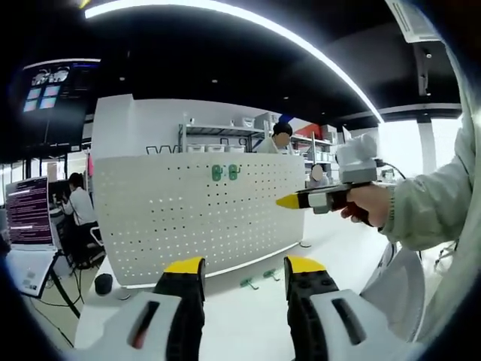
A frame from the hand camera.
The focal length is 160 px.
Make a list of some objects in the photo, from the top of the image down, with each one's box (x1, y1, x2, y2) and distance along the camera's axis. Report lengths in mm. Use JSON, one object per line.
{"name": "white storage bin", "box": [234, 117, 255, 128], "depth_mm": 2815}
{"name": "metal shelf rack", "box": [178, 124, 268, 153], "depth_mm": 2108}
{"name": "white storage bin", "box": [205, 144, 225, 153], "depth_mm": 2400}
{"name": "white storage bin", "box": [187, 144, 205, 153], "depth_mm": 2203}
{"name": "white storage bin", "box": [225, 145, 245, 153], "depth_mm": 2623}
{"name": "white pegboard", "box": [93, 153, 305, 286], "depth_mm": 348}

